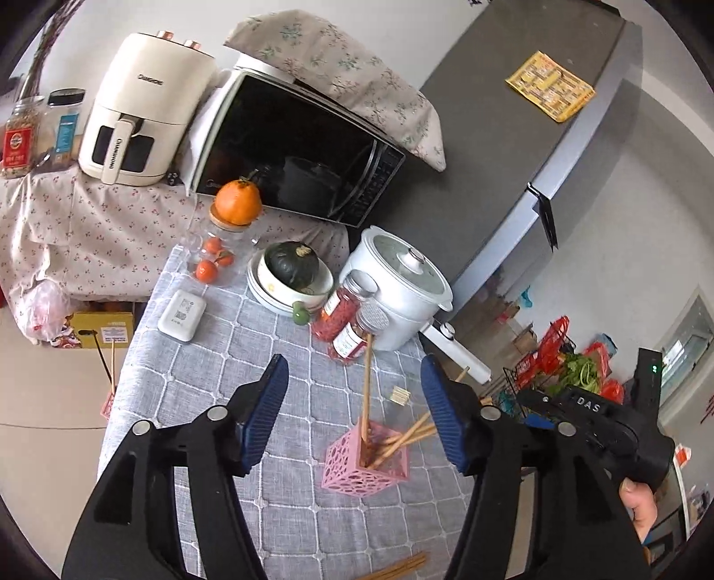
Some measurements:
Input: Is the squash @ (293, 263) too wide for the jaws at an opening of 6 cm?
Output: Yes.
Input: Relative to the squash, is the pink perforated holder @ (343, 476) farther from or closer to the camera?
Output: Closer.
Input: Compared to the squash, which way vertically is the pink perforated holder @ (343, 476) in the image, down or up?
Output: Down.
